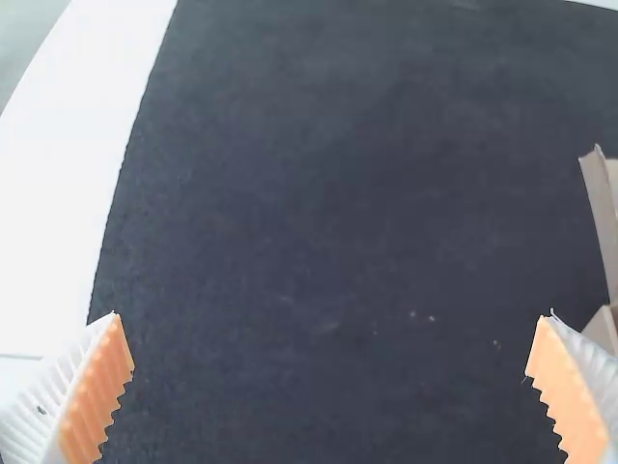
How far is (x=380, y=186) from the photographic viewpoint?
1.733ft

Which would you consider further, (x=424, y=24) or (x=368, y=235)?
(x=424, y=24)

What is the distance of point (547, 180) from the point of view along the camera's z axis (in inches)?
21.10

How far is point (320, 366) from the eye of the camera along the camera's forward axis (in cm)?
41.4

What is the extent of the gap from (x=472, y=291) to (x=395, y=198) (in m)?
0.123

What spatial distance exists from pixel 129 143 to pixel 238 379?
323 mm

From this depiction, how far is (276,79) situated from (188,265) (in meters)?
0.285

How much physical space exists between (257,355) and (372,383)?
95 mm

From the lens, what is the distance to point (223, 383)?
15.91 inches

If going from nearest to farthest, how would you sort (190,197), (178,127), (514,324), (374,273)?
(514,324), (374,273), (190,197), (178,127)

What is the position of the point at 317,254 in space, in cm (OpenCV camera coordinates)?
(-1.4, 1.2, 47.9)

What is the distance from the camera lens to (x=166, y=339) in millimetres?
426

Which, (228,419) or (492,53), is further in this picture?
(492,53)

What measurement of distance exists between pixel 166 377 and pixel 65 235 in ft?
0.716

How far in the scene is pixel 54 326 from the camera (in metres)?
0.445

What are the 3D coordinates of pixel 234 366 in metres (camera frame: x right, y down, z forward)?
(-0.080, 0.100, 0.413)

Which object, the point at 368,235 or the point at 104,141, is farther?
the point at 104,141

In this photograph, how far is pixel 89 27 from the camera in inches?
30.81

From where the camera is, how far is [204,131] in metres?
0.581

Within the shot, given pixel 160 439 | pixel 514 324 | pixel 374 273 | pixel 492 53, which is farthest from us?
pixel 492 53

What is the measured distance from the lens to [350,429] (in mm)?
383

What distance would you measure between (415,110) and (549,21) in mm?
390

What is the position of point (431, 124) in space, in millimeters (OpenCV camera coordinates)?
(111, -133, 585)
